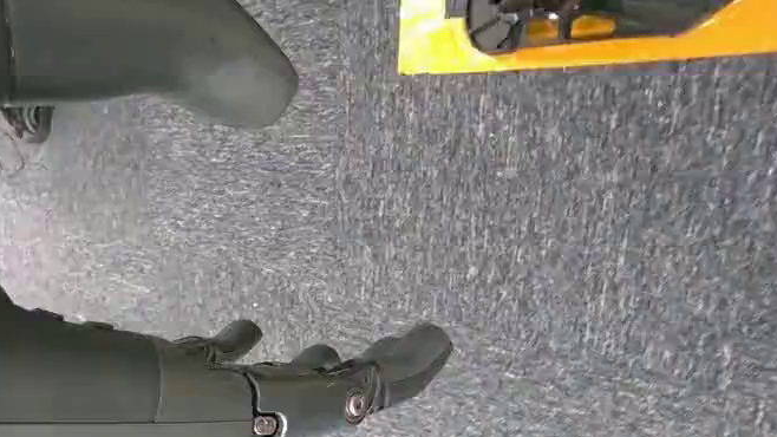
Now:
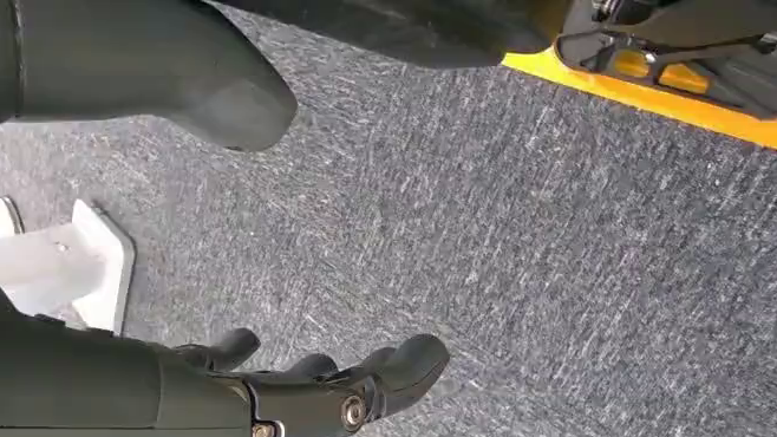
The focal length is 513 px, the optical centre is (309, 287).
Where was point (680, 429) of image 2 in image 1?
[727, 347]
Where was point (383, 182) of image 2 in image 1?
[361, 214]
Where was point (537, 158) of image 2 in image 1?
[492, 142]
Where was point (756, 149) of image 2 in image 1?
[681, 63]
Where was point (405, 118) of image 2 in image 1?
[362, 150]
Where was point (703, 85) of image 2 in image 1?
[609, 27]
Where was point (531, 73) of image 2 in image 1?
[459, 72]
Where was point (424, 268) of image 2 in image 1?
[424, 279]
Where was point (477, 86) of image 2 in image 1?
[416, 99]
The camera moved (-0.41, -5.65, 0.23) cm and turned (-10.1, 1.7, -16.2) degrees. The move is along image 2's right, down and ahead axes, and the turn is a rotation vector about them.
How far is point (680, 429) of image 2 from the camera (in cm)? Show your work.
In image 1: (727, 347)
Lens distortion: small
With the camera's turn undone = (727, 347) rotated by (10.1, -1.7, 16.2) degrees = (674, 364)
Shift in y = 364 - 429 = -65 px
Pixels from centre = 364 - 287 = 77 px
Depth = (focal length · move down - pixels from centre · move ahead) / shift = (513 · (-5.65) - 77 · 0.23) / (-65) = (-2898.45 - 17.71) / (-65) = -2916.16 / (-65) = 44.9 cm
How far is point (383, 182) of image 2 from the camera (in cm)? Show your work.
In image 1: (361, 214)
Lens distortion: small
With the camera's turn undone = (361, 214) rotated by (10.1, -1.7, 16.2) degrees = (380, 136)
Shift in y = 136 - 182 = -46 px
Pixels from centre = 136 - 287 = -151 px
Depth = (focal length · move down - pixels from centre · move ahead) / shift = (513 · (-5.65) - (-151) · 0.23) / (-46) = (-2898.45 - (-34.73)) / (-46) = -2863.72 / (-46) = 62.3 cm
